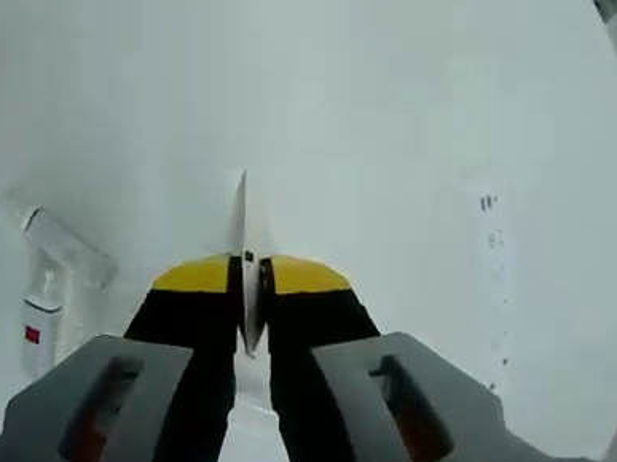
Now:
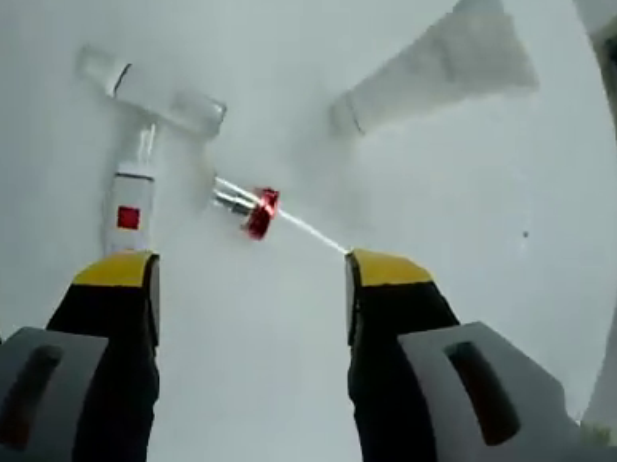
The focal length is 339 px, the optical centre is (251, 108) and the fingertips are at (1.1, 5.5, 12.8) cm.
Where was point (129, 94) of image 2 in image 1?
[36, 238]
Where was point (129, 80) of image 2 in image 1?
[36, 225]
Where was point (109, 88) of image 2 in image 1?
[21, 229]
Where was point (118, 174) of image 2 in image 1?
[26, 301]
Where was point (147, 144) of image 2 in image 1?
[48, 282]
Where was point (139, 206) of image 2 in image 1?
[40, 328]
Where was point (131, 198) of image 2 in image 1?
[34, 321]
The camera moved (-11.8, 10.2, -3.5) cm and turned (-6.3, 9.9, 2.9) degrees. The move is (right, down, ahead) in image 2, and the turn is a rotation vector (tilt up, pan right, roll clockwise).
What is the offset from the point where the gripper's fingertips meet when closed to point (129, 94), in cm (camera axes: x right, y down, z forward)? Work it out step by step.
Match in image 1: (36, 238)
Lens distortion: too large to triangulate
Estimated depth: about 23.3 cm
Right of the camera: about -8.8 cm
Down from the camera: about -1.0 cm
From the fingertips = (right, down, depth) - fingertips = (-8.8, -1.0, 23.3) - (1.1, 5.5, 12.8) = (-9.9, -6.5, 10.5) cm
Is that point where the fingertips would close? no
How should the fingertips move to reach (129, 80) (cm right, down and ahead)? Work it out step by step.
Match in image 1: (36, 225)
Lens distortion: too large to triangulate
Estimated depth: about 23.4 cm
Right of the camera: about -8.9 cm
Down from the camera: about -2.1 cm
From the fingertips = (right, down, depth) - fingertips = (-8.9, -2.1, 23.4) - (1.1, 5.5, 12.8) = (-10.0, -7.6, 10.6) cm
Is that point where the fingertips would close? no
